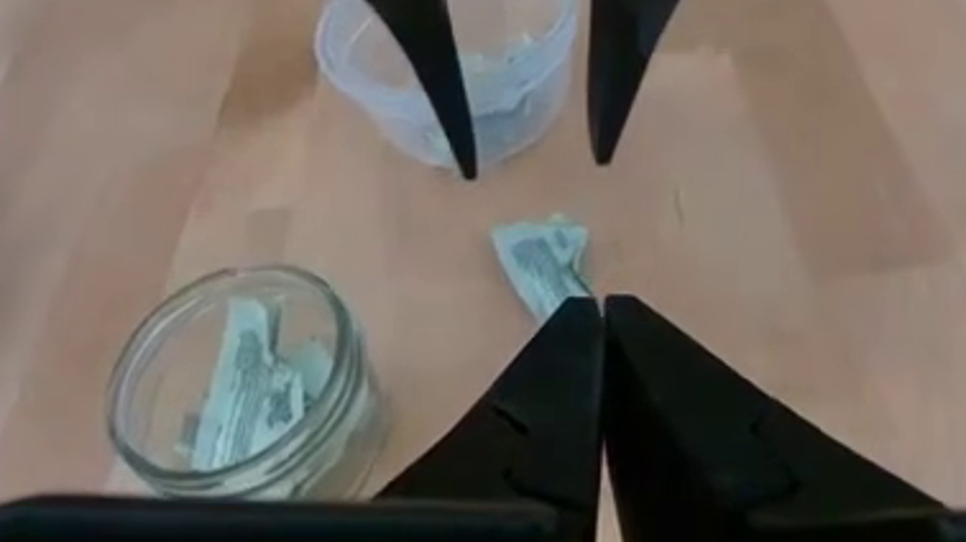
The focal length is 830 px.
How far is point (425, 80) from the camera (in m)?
0.227
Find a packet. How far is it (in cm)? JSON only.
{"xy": [545, 259], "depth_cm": 28.5}
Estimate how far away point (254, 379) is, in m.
0.236
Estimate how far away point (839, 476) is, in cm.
6.1
